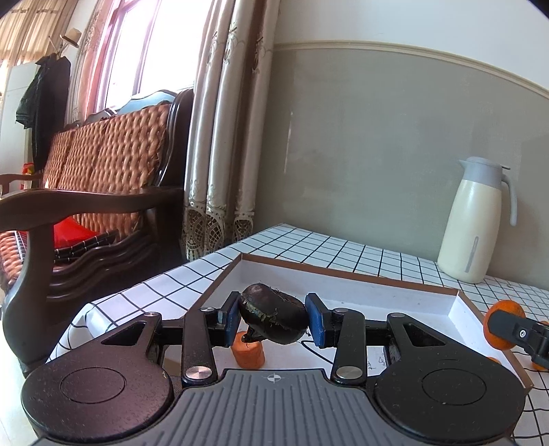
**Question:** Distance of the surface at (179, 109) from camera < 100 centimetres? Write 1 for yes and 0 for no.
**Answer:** 1

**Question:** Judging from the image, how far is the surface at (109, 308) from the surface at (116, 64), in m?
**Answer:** 1.782

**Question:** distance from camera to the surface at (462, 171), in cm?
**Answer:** 48.7

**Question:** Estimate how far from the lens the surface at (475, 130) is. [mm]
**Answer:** 448

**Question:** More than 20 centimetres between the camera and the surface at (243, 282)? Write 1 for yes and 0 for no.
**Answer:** 1

